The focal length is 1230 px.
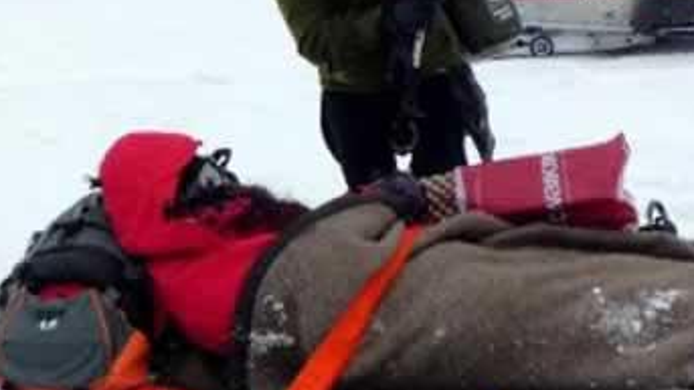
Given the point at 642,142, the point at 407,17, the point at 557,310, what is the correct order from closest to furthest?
the point at 557,310 < the point at 407,17 < the point at 642,142

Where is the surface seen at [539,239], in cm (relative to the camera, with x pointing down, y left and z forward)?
(9, -40, 256)

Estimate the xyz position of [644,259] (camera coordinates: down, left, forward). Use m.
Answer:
(0.13, -0.61, 2.50)

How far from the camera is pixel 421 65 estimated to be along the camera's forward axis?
320 centimetres

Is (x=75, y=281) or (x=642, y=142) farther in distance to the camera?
(x=642, y=142)

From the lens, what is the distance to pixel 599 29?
6.82m

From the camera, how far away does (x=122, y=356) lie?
2.41m

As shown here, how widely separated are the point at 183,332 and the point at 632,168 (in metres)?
2.68

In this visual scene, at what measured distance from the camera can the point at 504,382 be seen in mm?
2316

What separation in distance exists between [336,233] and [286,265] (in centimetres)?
12

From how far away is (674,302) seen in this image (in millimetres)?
2304

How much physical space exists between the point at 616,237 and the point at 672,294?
0.95 feet

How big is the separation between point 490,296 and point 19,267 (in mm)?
938

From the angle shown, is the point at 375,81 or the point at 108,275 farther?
the point at 375,81

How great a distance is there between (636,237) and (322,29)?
1042 mm

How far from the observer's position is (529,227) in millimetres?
2571

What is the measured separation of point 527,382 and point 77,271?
896mm

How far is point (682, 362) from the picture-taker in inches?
87.7

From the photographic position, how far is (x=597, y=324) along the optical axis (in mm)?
2294

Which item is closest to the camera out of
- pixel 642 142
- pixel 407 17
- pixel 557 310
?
pixel 557 310

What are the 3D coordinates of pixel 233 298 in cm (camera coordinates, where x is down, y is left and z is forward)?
(20, 22, 247)

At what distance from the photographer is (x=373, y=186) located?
109 inches

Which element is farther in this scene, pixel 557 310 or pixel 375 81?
pixel 375 81
